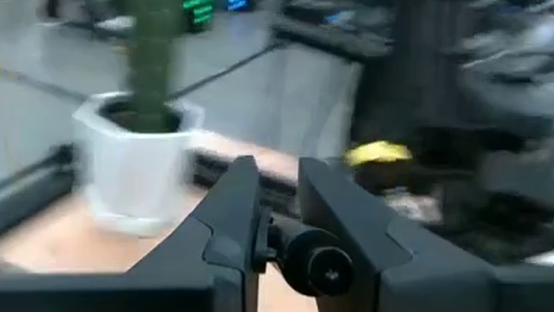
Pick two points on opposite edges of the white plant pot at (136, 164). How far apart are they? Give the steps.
Real size ~ 13.2 cm
Opposite edges: (80, 155), (187, 174)
Size in the image = sqrt((187 - 80)**2 + (174 - 155)**2) = 109 px
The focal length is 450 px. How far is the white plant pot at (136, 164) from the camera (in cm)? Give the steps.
Distance from the camera = focal length * real size / size in the image = 450 * 13.2 / 109 = 54.5 cm
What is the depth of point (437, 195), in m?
0.37
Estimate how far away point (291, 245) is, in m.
0.08
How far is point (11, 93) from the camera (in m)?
3.01
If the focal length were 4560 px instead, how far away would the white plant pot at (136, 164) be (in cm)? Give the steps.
Distance from the camera = focal length * real size / size in the image = 4560 * 13.2 / 109 = 552.2 cm
